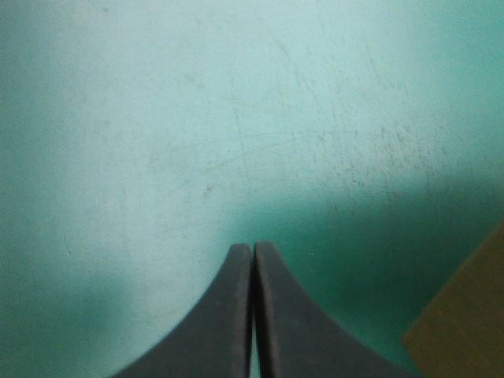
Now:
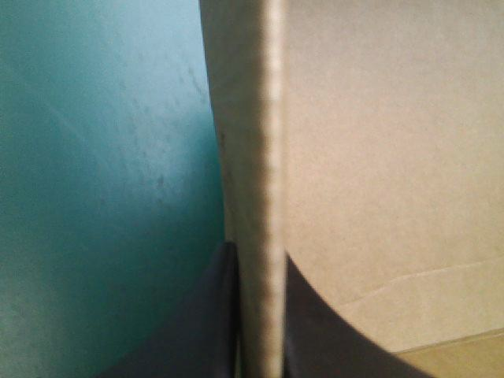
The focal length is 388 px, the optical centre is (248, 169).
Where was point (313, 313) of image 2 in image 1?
on the gripper
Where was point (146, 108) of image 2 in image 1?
[354, 84]
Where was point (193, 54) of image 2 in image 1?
[379, 57]
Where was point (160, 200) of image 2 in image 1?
[364, 150]
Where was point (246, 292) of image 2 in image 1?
on the gripper
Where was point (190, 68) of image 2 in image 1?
[378, 66]
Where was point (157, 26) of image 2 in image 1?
[358, 32]
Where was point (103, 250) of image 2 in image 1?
[330, 177]
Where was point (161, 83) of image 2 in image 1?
[362, 70]
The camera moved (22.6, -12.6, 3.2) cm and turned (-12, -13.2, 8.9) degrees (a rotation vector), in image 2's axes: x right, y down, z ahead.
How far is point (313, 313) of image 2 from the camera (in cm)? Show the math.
In image 1: it moves with the camera, so can't triangulate
Depth by eye ≈ 7.9 cm
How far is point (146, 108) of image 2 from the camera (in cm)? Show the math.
In image 1: (354, 84)
Lens distortion: small
Corrected for the turn = (354, 84) rotated by (12, 13.2, -8.9) degrees = (447, -47)
Disparity in x = 447 − 146 = 301 px
Pixels from centre = 447 − 248 = 199 px
Depth = (focal length × move right − pixels from centre × move ahead) ÷ disparity = (388 × 22.6 − 199 × 3.2) ÷ 301 = (8768.8 − 636.8) ÷ 301 = 8132 ÷ 301 = 27.0 cm
